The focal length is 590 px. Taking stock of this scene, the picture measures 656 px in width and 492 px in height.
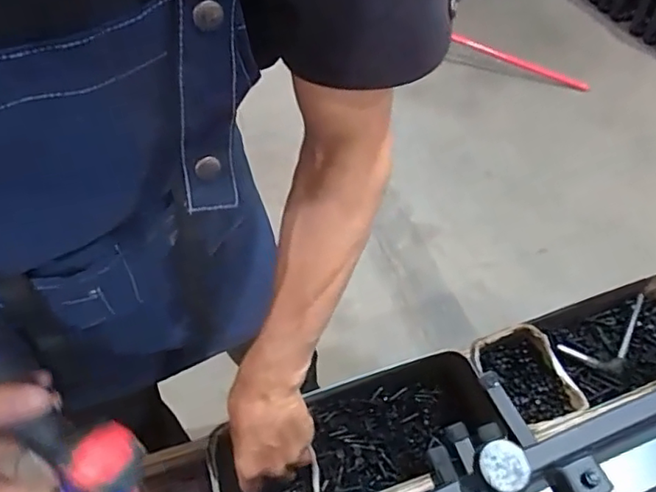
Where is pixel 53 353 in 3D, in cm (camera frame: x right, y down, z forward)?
(-25.7, 10.0, 55.1)

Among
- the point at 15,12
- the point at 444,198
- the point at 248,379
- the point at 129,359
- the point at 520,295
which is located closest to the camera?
the point at 15,12

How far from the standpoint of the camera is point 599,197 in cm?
189.7

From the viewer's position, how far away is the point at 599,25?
224.1 centimetres

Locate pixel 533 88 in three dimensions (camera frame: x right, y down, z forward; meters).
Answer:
(0.729, -0.561, 2.073)

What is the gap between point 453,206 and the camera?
1.72 metres

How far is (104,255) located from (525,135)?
1792 millimetres

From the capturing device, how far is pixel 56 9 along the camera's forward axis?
0.772ft

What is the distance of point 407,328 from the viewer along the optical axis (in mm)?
1453

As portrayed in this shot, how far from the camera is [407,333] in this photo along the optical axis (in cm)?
144.3

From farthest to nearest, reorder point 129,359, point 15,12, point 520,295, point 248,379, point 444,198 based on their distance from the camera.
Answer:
point 444,198 → point 520,295 → point 129,359 → point 248,379 → point 15,12

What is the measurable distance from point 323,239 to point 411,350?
101.1 cm

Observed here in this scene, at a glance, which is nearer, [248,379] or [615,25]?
[248,379]

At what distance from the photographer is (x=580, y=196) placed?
190.2 centimetres

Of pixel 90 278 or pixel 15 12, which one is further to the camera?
pixel 90 278

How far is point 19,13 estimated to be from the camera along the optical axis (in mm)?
230

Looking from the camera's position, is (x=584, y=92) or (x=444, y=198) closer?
(x=444, y=198)

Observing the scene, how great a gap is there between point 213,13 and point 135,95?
2.21 inches

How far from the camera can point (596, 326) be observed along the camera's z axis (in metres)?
0.78

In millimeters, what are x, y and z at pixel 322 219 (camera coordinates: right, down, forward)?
(-4, -21, 454)

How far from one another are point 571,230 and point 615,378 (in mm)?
1181

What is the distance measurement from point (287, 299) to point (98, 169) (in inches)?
8.13

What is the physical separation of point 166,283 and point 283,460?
0.20m
